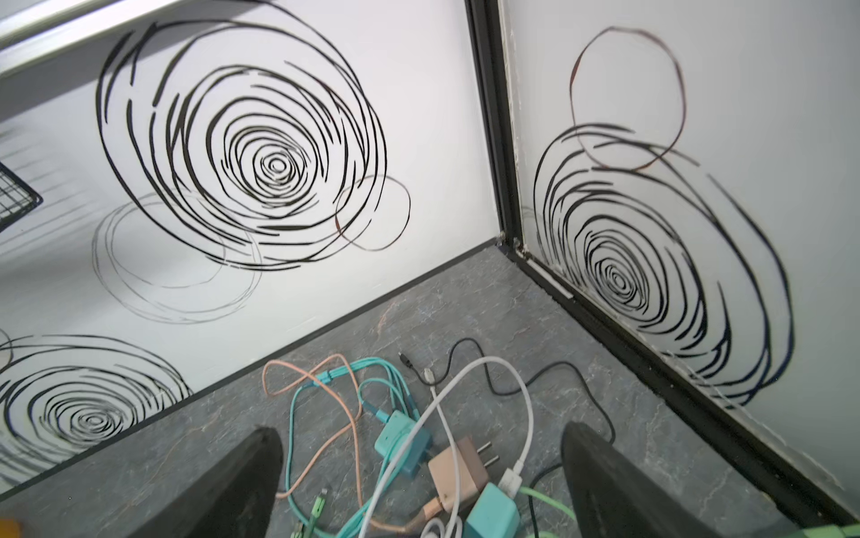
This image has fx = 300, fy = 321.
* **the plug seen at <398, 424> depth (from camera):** 12.1 inches.
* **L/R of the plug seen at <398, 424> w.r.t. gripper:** Left.
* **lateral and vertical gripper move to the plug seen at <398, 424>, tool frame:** 0.8 inches to the left; 7.3 inches down.
